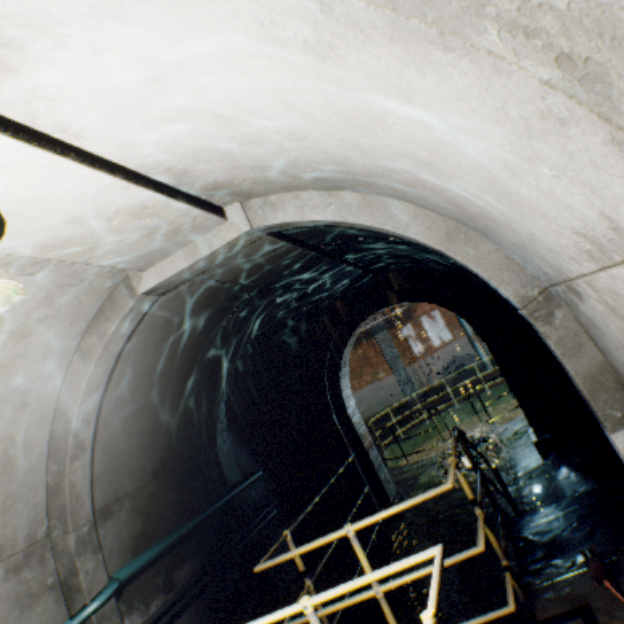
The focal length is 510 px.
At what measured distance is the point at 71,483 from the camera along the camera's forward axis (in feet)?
14.5

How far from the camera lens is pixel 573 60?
84cm

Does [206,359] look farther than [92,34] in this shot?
Yes

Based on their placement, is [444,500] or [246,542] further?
[444,500]

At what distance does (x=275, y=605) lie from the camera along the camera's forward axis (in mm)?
6802

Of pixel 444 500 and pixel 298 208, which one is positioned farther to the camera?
pixel 444 500

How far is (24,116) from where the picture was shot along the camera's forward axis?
2152 mm

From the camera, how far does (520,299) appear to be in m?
3.32

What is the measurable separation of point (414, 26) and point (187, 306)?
15.6 feet

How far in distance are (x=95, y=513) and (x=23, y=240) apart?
307 centimetres

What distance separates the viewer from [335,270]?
756cm

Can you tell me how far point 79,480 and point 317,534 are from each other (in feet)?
20.0

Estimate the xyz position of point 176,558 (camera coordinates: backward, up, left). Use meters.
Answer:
(-5.69, -2.60, 1.43)

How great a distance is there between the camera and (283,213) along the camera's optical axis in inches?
150

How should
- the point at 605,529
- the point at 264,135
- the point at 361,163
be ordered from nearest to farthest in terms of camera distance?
the point at 264,135 → the point at 361,163 → the point at 605,529

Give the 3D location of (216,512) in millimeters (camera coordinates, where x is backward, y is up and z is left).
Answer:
(-6647, -2484, 1177)

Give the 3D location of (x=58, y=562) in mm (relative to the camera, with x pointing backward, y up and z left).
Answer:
(-4404, -2016, 2042)

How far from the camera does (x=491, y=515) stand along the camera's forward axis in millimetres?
9123

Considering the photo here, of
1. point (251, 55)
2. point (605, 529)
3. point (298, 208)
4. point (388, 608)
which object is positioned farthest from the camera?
point (605, 529)

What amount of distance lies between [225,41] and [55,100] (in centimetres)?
91

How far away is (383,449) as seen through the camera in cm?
1977

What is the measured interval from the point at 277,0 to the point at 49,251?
7.94 ft

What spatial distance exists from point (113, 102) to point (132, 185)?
0.72 metres
